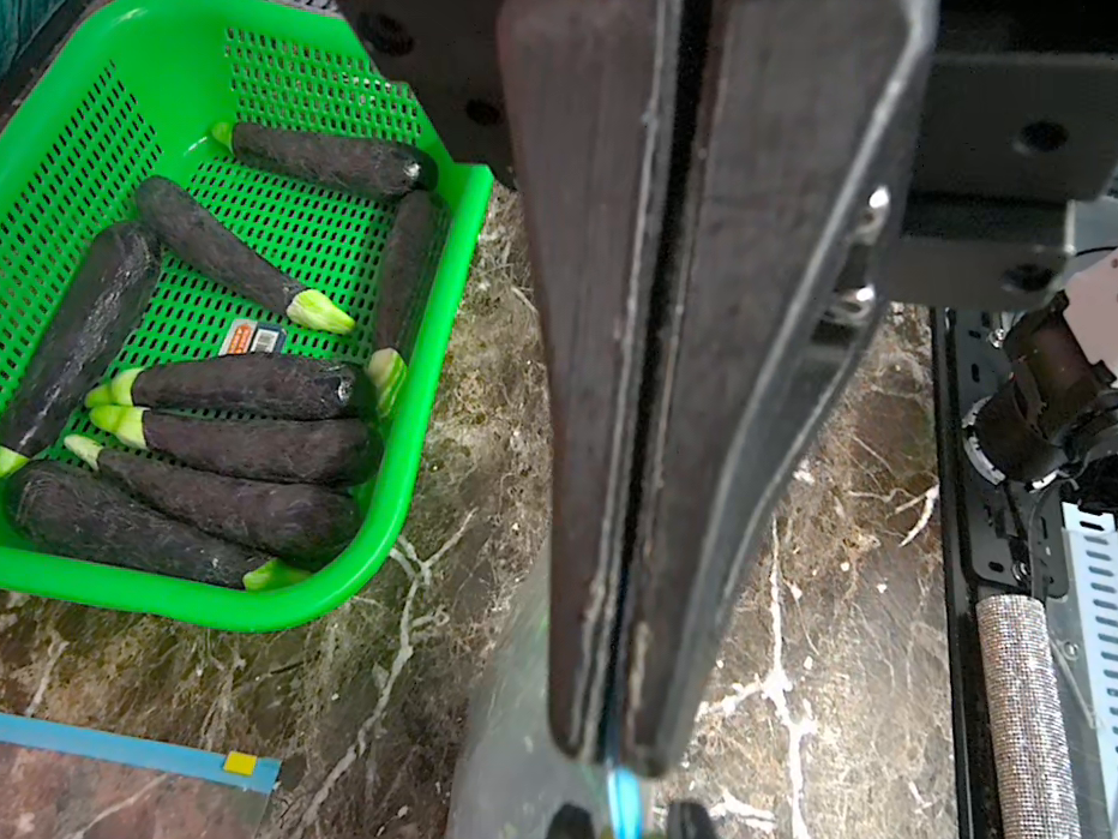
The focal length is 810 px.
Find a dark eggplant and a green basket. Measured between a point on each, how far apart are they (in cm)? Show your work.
Dark eggplant: at (110, 287), depth: about 49.1 cm
Green basket: at (182, 58), depth: about 55.7 cm
Offset in the image plane: about 15.6 cm
Depth offset = 55.7 - 49.1 = 6.6 cm
Total distance = sqrt(offset in the image plane^2 + depth offset^2) = sqrt(15.6^2 + 6.6^2) = 16.9 cm
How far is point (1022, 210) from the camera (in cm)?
11.5
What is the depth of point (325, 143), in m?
0.579
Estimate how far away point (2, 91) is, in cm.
62.9
